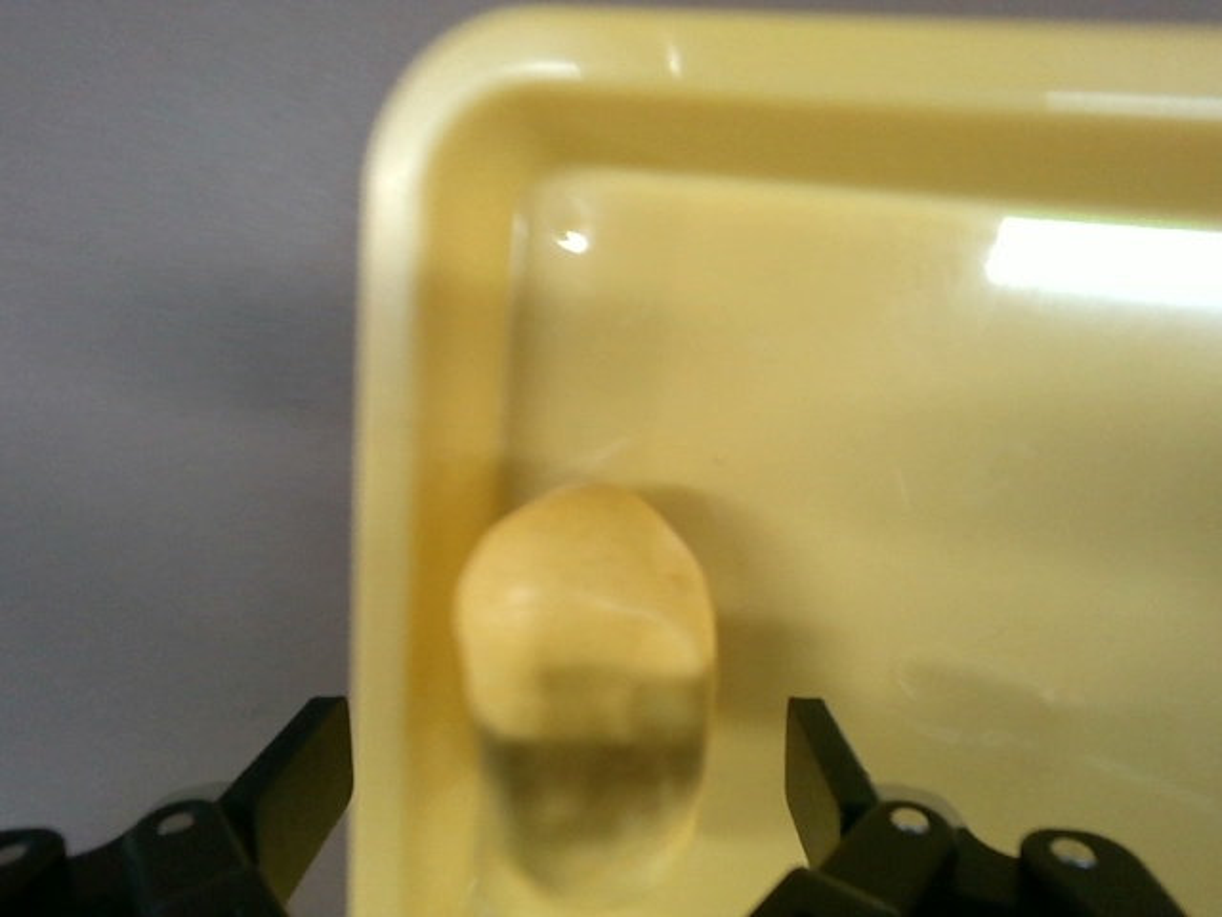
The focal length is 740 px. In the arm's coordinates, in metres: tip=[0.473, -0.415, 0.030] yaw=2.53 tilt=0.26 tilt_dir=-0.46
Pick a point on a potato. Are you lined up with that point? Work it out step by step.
Potato: at (589, 658)
Going straight down, the gripper lands at: (580, 730)
Error right in the image ≈ 0.003 m
Error up in the image ≈ 0.019 m
Image right, in the arm's axes = (cos(yaw), sin(yaw)) = (cos(2.53), sin(2.53)) = (-0.819, 0.574)
Image up, in the arm's axes = (-sin(yaw), cos(yaw)) = (-0.574, -0.819)
Move = error right * image right + error up * image up = 0.003 * (-0.819, 0.574) + 0.019 * (-0.574, -0.819) = (-0.013, -0.014) m
Target = tip + move = (0.473, -0.415) + (-0.013, -0.014) = (0.460, -0.429) m
Distance to move = sqrt((-0.013)^2 + (-0.014)^2) = 0.019 m
Lined up (within 0.02 m)? 0.019 < 0.02, so yes
